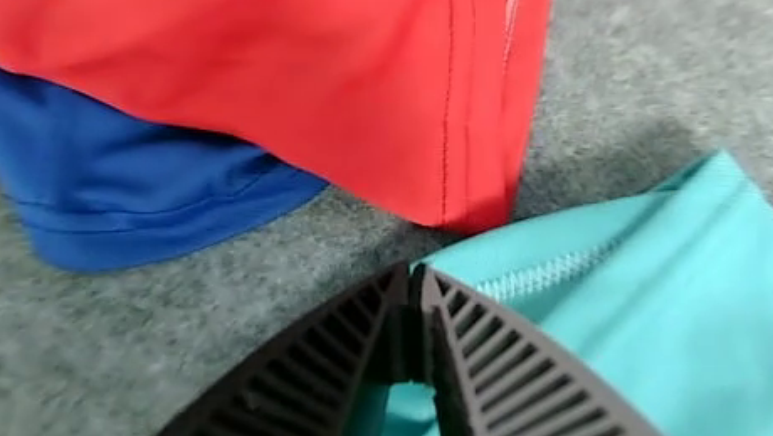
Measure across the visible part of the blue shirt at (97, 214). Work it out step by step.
Real size ≈ 4.0 cm
Endpoints: (85, 271), (120, 114)
Size in the image = √((120 − 85)² + (271 − 114)²) = 161 px
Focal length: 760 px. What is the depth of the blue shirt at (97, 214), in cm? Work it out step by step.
Distance from the camera = focal length × real size ÷ size in the image = 760 × 4.0 ÷ 161 = 18.9 cm
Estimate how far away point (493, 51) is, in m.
0.209
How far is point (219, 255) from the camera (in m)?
0.209
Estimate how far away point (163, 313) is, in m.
0.201
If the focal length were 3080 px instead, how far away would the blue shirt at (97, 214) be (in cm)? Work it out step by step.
Distance from the camera = focal length × real size ÷ size in the image = 3080 × 4.0 ÷ 161 = 76.5 cm
